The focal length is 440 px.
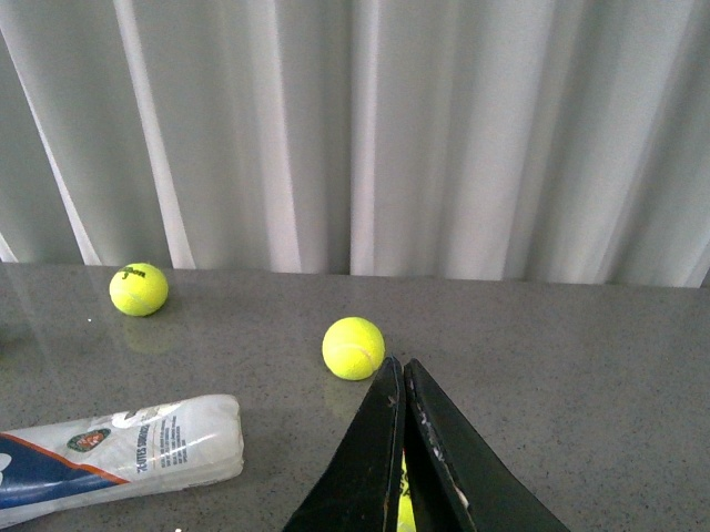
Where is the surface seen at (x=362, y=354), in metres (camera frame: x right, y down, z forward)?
(0.007, 0.086, 0.461)

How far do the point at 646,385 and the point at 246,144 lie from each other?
58.4 centimetres

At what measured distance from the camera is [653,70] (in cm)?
51.3

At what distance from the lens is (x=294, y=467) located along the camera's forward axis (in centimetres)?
39.2

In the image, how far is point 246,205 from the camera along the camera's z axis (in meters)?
0.683

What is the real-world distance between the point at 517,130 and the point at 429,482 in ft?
1.848

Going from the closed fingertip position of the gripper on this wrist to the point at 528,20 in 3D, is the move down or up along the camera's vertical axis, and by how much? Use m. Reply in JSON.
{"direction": "up", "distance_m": 0.305}

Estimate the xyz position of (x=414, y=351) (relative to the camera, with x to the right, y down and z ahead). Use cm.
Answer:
(7.1, 9.8, 53.6)

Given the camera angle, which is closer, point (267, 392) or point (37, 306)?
point (267, 392)

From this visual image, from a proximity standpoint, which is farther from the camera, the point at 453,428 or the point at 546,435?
the point at 546,435

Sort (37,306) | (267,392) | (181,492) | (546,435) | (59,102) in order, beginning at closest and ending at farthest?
(181,492) < (546,435) < (267,392) < (59,102) < (37,306)

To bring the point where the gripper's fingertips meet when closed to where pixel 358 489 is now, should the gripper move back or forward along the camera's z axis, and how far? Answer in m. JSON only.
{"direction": "back", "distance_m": 0.038}

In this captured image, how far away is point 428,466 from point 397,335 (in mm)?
495

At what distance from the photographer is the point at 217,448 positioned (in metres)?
0.346

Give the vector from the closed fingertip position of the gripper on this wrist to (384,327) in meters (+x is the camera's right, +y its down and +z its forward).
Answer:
(0.030, 0.051, 0.478)

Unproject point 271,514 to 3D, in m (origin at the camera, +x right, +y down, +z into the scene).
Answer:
(-0.068, 0.196, 0.353)

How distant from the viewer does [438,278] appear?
690 mm

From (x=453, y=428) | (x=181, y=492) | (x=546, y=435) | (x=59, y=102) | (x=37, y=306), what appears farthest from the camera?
(x=37, y=306)

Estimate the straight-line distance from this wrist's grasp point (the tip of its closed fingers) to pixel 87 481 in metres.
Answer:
0.319

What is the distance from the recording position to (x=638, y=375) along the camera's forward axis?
50.2cm

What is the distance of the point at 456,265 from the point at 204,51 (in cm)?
46.3

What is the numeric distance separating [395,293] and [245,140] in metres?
0.306

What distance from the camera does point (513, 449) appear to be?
0.411 meters

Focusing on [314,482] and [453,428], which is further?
[314,482]

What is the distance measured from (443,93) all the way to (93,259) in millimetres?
597

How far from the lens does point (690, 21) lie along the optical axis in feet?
1.595

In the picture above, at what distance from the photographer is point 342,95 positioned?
22.96 inches
